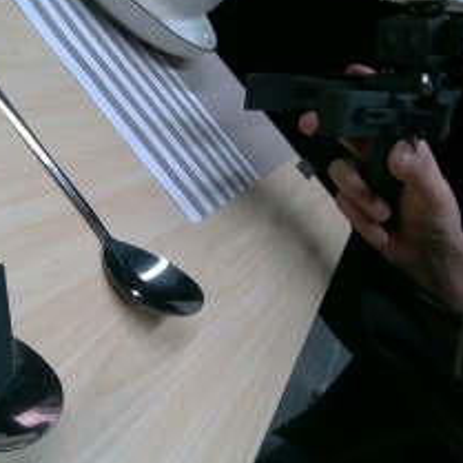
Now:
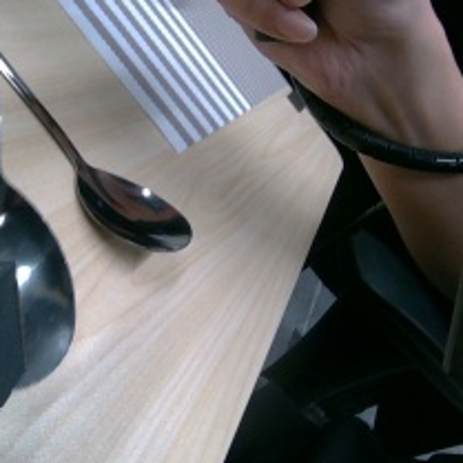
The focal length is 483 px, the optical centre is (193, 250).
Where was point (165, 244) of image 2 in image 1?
[179, 309]
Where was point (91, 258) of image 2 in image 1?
[115, 321]
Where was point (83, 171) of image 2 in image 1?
[109, 244]
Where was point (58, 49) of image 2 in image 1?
[89, 137]
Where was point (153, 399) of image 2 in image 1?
[168, 450]
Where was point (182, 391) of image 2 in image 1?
[195, 443]
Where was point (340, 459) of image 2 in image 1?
out of view
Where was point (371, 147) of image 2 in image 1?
moved
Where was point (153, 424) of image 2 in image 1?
out of view
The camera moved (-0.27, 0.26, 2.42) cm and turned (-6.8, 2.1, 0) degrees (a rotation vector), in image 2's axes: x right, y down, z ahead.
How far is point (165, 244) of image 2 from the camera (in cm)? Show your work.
In image 1: (179, 309)
Lens distortion: small
Corrected for the turn = (179, 309) rotated by (6.8, -2.1, 0) degrees = (161, 251)
Disparity in y = 251 - 244 = 7 px, too small to triangulate
Estimated depth ≈ 17.7 cm
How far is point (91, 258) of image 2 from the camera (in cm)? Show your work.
In image 1: (115, 321)
Lens distortion: small
Corrected for the turn = (115, 321) rotated by (6.8, -2.1, 0) degrees = (98, 263)
Disparity in x = 98 - 91 = 7 px, too small to triangulate
Estimated depth ≈ 17.3 cm
